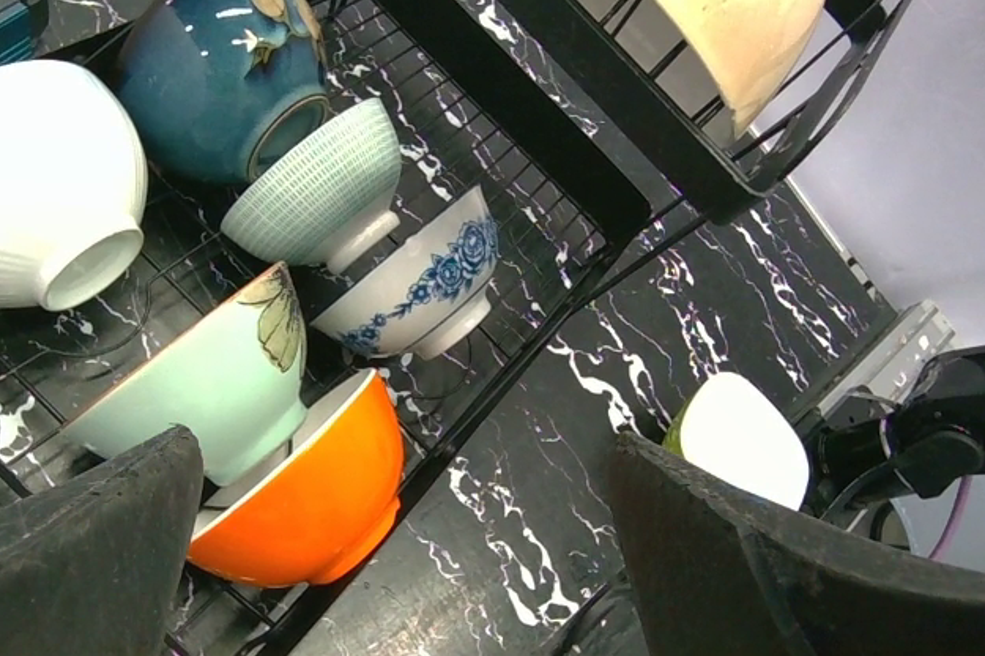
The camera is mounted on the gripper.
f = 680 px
**Does the hand's line of travel pass the dark blue glazed bowl at (223, 92) at a distance of 5 cm or less? (yes/no)**
no

**Relative to my fingertips, how far to the side is the white bowl at (0, 196)?**
left 15.5 cm

